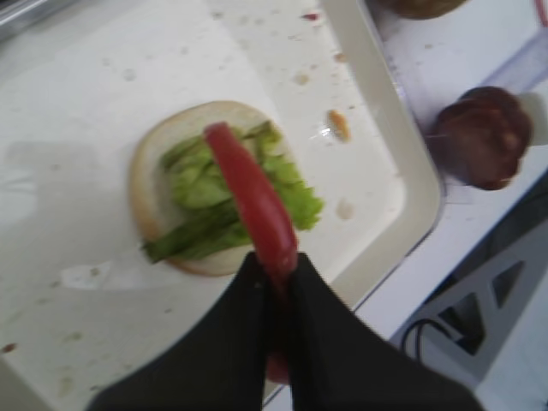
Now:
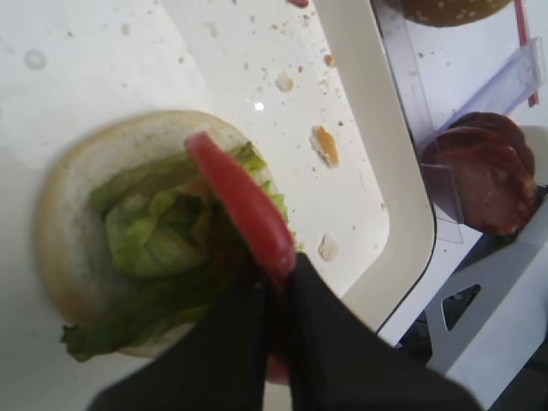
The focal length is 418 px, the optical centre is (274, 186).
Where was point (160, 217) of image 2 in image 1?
[203, 168]
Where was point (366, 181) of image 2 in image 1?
[380, 154]
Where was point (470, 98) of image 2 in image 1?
[486, 78]
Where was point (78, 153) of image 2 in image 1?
[153, 131]
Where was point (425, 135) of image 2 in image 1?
[433, 112]
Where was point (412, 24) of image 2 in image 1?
[416, 22]
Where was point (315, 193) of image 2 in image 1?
[332, 163]
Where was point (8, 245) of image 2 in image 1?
[114, 191]
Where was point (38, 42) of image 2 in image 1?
[128, 63]
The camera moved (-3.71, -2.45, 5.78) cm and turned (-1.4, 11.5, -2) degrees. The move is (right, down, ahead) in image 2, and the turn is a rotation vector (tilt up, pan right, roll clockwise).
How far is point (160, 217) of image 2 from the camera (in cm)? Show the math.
Match in image 1: (203, 168)
Lens distortion: small
Corrected for the turn = (203, 168) rotated by (1.4, -11.5, 2) degrees = (113, 152)
Shift in y = 152 - 217 = -65 px
Pixels from centre = 152 - 186 = -34 px
Depth = (focal length * move down - pixels from centre * move ahead) / shift = (418 * (-2.45) - (-34) * 5.78) / (-65) = (-1024.1 - (-196.52)) / (-65) = -827.58 / (-65) = 12.7 cm
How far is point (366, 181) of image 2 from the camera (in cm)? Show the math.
Match in image 1: (380, 154)
Lens distortion: small
Corrected for the turn = (380, 154) rotated by (1.4, -11.5, 2) degrees = (295, 147)
Shift in x = 295 - 366 = -71 px
Pixels from centre = 295 - 274 = 21 px
Depth = (focal length * move right - pixels from centre * move ahead) / shift = (418 * (-3.71) - 21 * 5.78) / (-71) = (-1550.78 - 121.38) / (-71) = -1672.16 / (-71) = 23.6 cm
